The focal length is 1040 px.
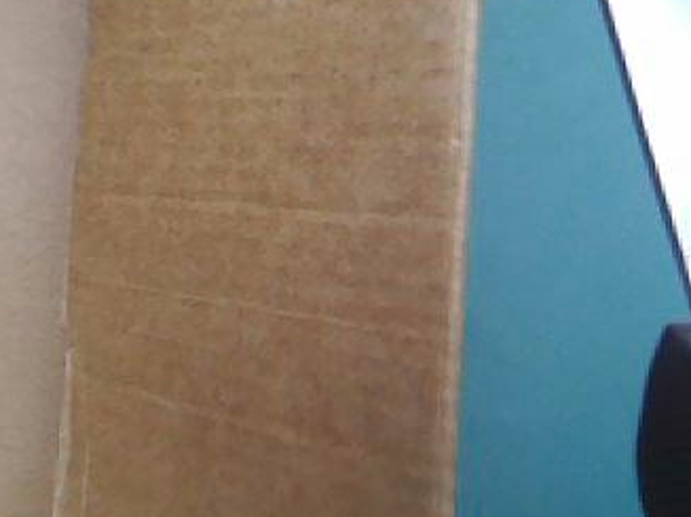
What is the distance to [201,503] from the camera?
0.650ft

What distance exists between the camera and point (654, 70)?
0.922 ft

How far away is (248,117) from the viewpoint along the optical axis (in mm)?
188

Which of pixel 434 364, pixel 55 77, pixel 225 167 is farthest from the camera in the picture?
pixel 55 77

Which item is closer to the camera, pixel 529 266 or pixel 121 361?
pixel 121 361

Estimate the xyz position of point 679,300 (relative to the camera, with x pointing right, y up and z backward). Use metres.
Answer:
(0.085, -0.010, -0.279)

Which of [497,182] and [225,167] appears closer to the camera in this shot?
[225,167]

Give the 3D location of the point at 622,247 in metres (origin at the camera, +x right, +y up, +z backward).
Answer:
(0.071, 0.003, -0.276)

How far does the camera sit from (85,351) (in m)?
0.226

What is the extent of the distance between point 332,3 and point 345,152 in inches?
1.02

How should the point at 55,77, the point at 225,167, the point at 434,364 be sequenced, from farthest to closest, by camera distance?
1. the point at 55,77
2. the point at 225,167
3. the point at 434,364

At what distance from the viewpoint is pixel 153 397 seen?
20.9 centimetres

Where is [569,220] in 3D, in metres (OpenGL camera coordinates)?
(0.057, 0.010, -0.273)

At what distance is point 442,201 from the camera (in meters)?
0.158

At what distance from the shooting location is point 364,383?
0.170m

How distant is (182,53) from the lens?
7.94 inches

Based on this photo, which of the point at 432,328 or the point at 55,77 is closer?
the point at 432,328

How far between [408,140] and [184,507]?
0.086m

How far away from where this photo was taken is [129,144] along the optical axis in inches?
8.44

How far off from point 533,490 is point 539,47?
113mm

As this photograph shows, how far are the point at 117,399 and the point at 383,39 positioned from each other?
0.322 ft

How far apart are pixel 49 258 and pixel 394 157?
0.127 metres

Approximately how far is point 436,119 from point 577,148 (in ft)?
0.400
